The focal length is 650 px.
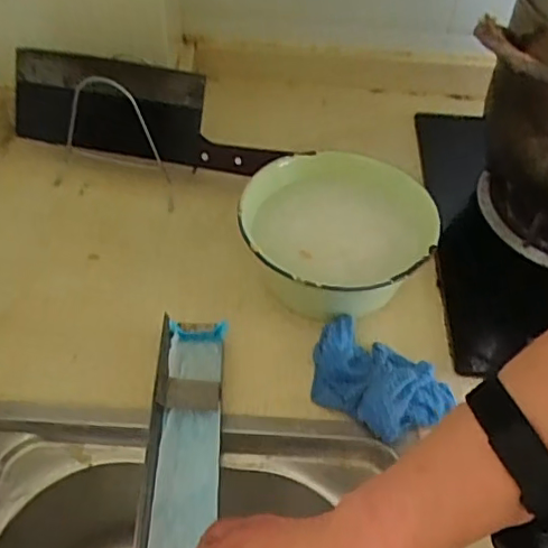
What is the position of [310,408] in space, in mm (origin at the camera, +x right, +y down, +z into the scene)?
(32, 115, 554)

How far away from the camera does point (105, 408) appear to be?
1.814 ft

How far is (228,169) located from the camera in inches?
27.58

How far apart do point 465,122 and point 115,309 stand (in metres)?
0.523

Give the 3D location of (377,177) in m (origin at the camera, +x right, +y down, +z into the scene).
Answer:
(0.104, -0.097, 0.651)

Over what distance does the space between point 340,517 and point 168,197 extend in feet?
1.496

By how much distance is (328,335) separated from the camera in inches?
22.86

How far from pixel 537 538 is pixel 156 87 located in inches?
21.44

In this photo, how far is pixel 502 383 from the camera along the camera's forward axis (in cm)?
33.9

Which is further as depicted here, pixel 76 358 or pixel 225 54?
pixel 225 54

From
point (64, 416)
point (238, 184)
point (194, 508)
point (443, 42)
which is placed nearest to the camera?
point (194, 508)

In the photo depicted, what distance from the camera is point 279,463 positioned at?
538 millimetres

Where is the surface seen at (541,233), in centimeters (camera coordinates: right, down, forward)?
(27.3, -4.1, 65.9)

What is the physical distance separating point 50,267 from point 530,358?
0.487m

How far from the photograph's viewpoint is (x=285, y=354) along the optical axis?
58.5 centimetres

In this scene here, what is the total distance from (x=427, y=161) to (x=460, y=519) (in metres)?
0.628

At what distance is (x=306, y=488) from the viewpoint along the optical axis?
534 mm

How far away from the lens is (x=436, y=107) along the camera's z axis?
872 mm

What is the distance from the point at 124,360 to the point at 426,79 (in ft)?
1.839

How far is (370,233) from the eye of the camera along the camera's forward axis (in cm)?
62.3

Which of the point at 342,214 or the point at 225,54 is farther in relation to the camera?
the point at 225,54

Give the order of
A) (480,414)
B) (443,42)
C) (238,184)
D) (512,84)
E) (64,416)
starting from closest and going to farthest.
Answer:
(480,414), (64,416), (512,84), (238,184), (443,42)

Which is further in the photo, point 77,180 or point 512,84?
point 77,180
